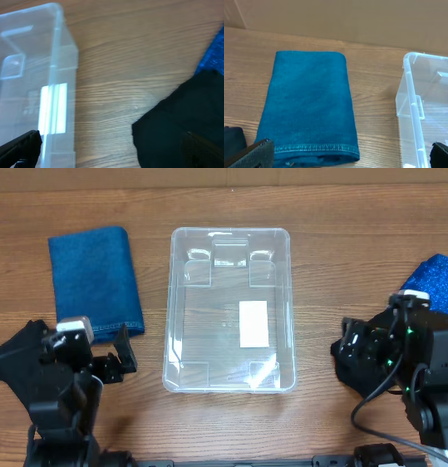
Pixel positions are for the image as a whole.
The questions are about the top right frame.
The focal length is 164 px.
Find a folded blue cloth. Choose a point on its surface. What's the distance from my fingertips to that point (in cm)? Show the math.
Where the fingertips would meet: pixel (349, 148), depth ≈ 9.5 cm
Folded blue cloth: pixel (311, 100), depth ≈ 35.3 cm
Forward = object depth - fingertip depth = 35.3 - 9.5 = 25.8 cm
Right of the fingertips ≈ -8.7 cm
Down from the fingertips ≈ -1.2 cm
Straight-line distance = √(forward² + right² + down²) = √(25.8² + (-8.7)² + (-1.2)²) = 27.3 cm
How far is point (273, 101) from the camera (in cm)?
35.6
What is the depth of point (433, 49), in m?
0.625
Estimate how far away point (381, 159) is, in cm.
34.3
